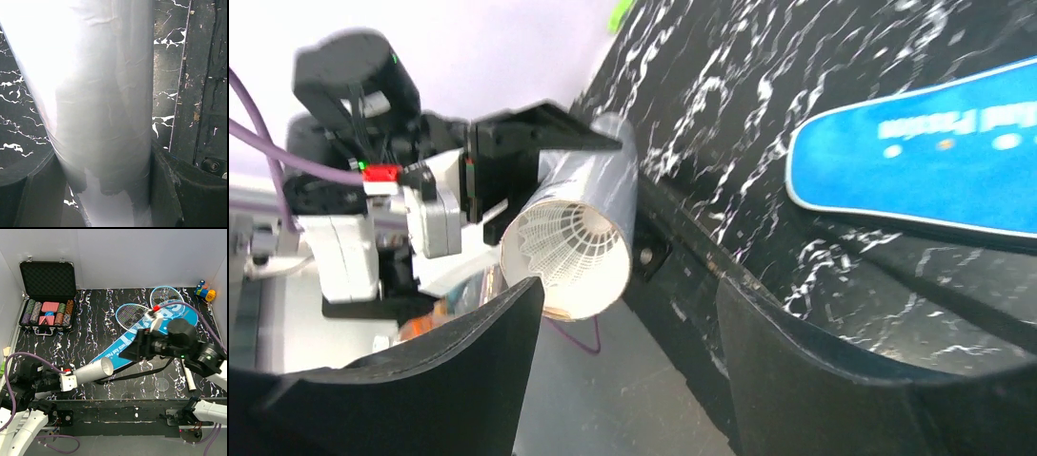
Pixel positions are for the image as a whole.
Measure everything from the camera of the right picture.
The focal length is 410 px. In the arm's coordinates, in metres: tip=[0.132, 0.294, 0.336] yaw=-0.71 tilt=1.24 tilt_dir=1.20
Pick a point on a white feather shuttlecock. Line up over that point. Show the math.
White feather shuttlecock: pixel (567, 242)
Going straight down, the gripper lands at: (874, 314)
Gap right in the picture ≈ -0.102 m
Gap up in the picture ≈ 0.039 m
Picture right, in the arm's axes = (cos(yaw), sin(yaw)) = (cos(-0.71), sin(-0.71)) = (0.758, -0.652)
Picture up, in the arm's axes = (-sin(yaw), cos(yaw)) = (0.652, 0.758)
Move = gap right * picture right + gap up * picture up = -0.102 * (0.758, -0.652) + 0.039 * (0.652, 0.758) = (-0.052, 0.096) m
Goal = tip + move = (0.132, 0.294) + (-0.052, 0.096) = (0.080, 0.390) m
Length of the move = sqrt((-0.052)^2 + 0.096^2) = 0.109 m
Lined up to begin with (within 0.02 m)? 0.109 >= 0.02, so no
